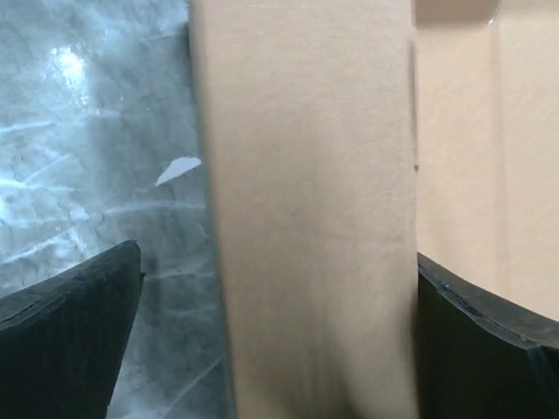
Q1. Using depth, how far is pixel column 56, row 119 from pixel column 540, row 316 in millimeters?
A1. About 157 millimetres.

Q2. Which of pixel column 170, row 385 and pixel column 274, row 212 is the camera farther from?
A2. Pixel column 170, row 385.

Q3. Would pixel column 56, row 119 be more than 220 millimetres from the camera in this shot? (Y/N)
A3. N.

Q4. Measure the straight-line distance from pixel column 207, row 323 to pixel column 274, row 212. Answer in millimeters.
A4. About 108 millimetres.

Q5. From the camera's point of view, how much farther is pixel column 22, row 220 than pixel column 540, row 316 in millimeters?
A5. About 70 millimetres.

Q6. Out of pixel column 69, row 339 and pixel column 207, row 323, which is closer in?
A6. Pixel column 69, row 339.

